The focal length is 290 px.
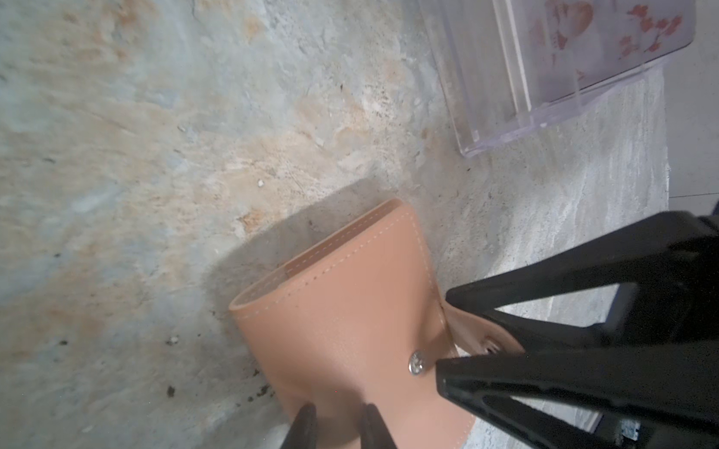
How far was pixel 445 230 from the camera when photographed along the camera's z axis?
0.15 meters

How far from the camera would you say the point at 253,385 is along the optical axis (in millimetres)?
88

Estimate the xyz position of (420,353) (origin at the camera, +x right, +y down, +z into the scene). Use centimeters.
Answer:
(2.4, 4.9, 11.5)

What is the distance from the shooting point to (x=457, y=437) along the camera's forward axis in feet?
0.42

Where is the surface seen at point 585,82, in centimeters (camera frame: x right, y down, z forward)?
(10.9, -6.4, 15.5)

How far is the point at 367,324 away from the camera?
3.95 inches

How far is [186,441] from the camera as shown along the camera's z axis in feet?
0.25

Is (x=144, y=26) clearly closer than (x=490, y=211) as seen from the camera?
Yes

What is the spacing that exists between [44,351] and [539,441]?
149 millimetres

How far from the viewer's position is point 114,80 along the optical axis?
0.07 meters

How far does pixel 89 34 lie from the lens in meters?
0.07

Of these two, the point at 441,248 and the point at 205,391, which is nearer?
the point at 205,391

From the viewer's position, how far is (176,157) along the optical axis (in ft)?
0.26

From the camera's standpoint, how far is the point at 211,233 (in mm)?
83

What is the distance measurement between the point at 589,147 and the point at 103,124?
32.6 cm

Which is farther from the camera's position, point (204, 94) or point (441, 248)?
point (441, 248)

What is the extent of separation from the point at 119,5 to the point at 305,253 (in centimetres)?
7.9

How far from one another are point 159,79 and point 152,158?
0.02 m

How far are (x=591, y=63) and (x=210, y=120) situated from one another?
17.3 cm

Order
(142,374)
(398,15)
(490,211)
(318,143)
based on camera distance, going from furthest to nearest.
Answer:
1. (490,211)
2. (398,15)
3. (318,143)
4. (142,374)

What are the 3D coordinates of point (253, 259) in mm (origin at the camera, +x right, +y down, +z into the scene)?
(-34, 11, 90)

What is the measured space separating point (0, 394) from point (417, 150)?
148mm

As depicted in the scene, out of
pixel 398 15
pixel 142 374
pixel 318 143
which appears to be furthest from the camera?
pixel 398 15
